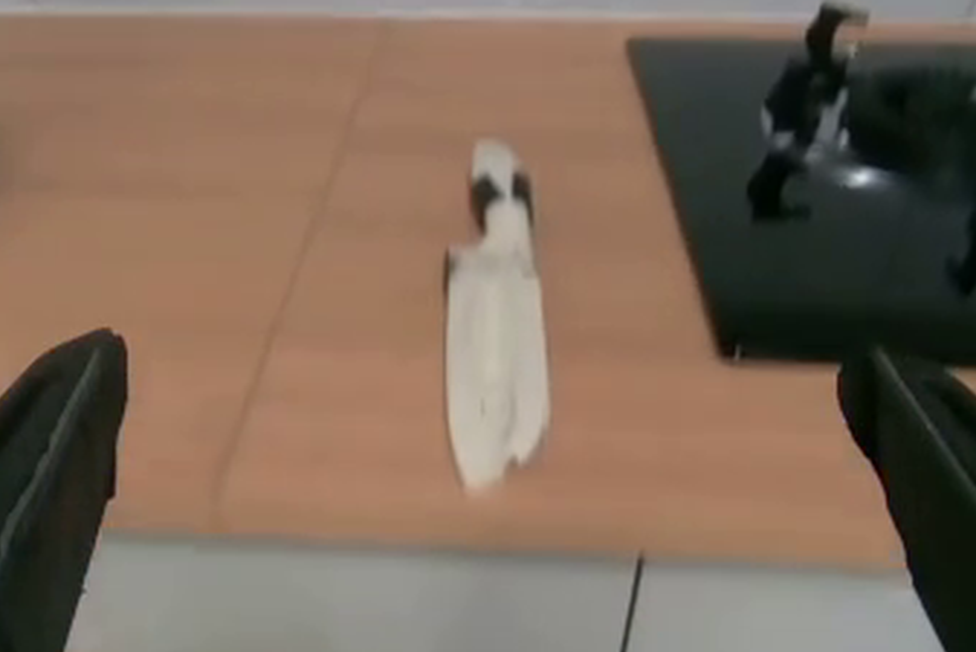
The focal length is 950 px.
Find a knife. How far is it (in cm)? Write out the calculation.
Pixel: (493, 285)
Opposite edges: (447, 315), (540, 315)
Size in pixels = 540 - 447 = 93 px
Physical size ~ 4.2 cm
Distance from the camera = focal length * physical size / size in pixels = 950 * 4.2 / 93 = 42.9 cm
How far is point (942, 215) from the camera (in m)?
0.529
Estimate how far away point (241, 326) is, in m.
0.438
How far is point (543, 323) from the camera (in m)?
0.429
